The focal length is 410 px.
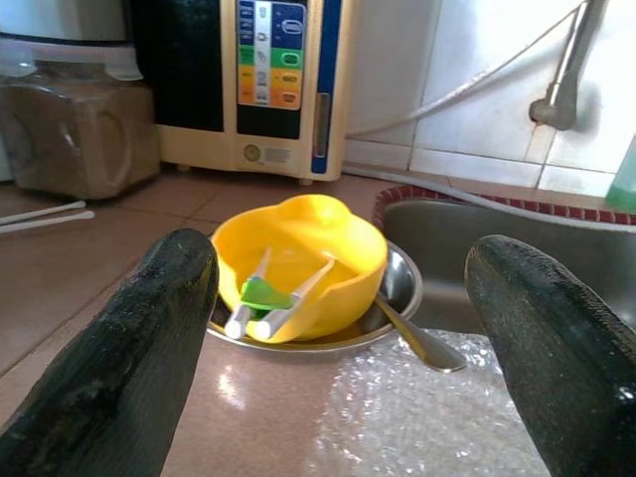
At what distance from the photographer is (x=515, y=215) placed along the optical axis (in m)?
0.521

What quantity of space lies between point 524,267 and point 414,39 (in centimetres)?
54.3

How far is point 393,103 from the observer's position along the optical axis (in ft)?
1.892

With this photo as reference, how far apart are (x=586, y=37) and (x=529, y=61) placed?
0.219 feet

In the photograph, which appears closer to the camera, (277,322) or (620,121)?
(277,322)

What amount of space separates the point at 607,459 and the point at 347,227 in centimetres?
23.3

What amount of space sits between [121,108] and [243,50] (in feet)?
0.445

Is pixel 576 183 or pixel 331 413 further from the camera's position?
pixel 576 183

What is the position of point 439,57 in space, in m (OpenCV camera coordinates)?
(0.164, -0.248, 0.545)

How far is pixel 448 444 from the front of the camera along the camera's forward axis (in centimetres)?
17.2

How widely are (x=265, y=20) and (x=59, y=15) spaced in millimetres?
182

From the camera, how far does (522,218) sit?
1.711ft

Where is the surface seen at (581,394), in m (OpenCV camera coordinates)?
(0.040, 0.024, 0.061)

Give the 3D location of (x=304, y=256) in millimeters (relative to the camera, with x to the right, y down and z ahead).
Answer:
(-12, 15, 301)

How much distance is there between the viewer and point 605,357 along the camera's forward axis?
0.059 m

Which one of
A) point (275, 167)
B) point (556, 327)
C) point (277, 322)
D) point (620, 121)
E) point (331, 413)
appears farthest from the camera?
point (620, 121)

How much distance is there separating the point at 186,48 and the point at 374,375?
38.3 cm

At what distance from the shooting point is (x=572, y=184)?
0.593 meters

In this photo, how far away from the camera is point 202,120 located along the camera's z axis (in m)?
0.446

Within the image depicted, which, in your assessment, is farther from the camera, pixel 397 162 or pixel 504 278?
pixel 397 162

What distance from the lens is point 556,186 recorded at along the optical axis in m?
0.596

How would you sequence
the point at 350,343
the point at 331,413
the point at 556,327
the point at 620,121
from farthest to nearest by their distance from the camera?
the point at 620,121 → the point at 350,343 → the point at 331,413 → the point at 556,327

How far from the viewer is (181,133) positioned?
455 millimetres
